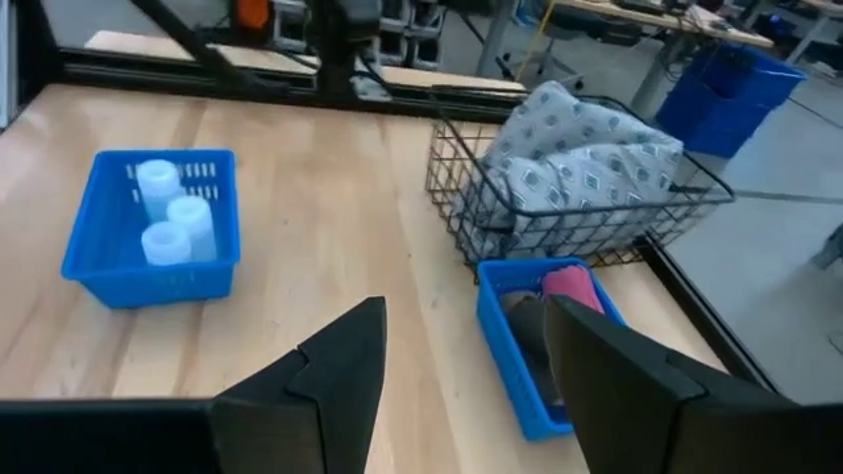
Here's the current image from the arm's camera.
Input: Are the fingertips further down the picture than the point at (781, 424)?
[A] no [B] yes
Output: A
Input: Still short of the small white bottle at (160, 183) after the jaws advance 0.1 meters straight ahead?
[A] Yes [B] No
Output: A
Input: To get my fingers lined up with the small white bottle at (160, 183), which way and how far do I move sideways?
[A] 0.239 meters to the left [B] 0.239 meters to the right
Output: A
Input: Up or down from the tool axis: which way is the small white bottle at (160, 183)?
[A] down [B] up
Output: A
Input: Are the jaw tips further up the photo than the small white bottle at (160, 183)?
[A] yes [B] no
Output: B
